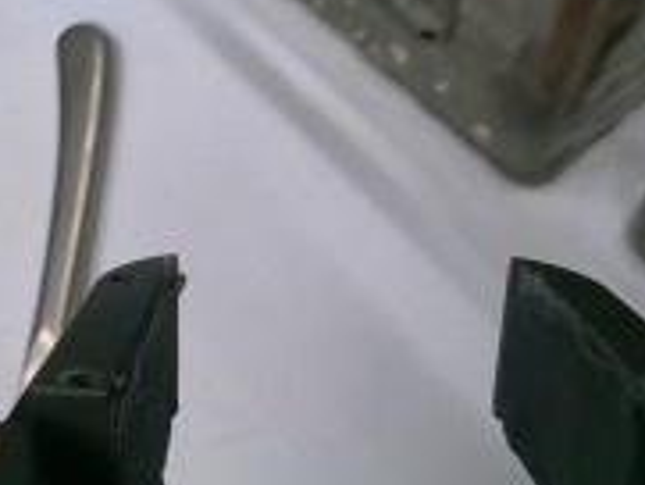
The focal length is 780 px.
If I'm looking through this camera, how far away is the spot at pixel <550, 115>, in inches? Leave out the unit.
7.3
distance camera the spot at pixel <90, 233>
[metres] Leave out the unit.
0.212
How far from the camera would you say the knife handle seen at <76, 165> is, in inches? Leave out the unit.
8.7
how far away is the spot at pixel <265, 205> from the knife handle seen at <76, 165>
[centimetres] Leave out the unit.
5.7
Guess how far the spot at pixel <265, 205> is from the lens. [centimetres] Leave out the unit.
21.5
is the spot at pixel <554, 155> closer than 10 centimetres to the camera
nope
